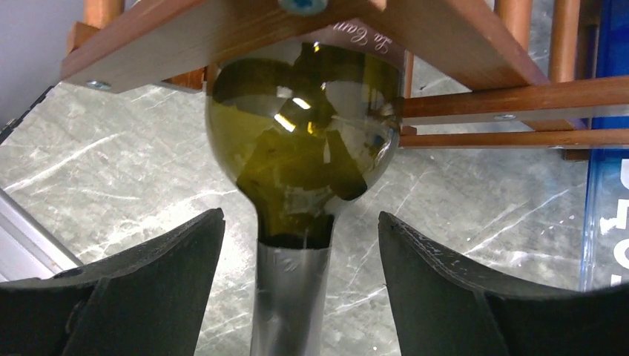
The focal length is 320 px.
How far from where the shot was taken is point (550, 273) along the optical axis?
281 millimetres

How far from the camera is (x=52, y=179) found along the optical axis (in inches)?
10.60

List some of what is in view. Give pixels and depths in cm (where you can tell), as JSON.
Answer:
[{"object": "brown wooden stick-frame wine rack", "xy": [474, 45], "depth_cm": 8.2}, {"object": "olive-green glass wine bottle", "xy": [300, 133]}]

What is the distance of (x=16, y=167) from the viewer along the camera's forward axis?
0.268 meters

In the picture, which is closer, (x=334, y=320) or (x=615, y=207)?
(x=615, y=207)

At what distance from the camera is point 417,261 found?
94 mm

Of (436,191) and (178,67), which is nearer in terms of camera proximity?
(178,67)

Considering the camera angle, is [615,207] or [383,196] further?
[383,196]

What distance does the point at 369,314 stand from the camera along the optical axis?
278 millimetres

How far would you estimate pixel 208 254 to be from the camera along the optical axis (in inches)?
5.06

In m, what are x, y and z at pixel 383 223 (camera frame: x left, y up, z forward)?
(-0.030, -0.019, 0.138)

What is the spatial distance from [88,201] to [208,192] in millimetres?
102

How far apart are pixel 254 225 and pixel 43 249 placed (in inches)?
7.06

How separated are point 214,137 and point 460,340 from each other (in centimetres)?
9.4

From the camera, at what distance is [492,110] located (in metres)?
0.117

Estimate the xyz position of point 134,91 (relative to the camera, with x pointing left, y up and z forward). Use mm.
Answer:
(152, 75, 270)

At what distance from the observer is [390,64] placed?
0.104m

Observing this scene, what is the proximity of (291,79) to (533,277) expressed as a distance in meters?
0.298
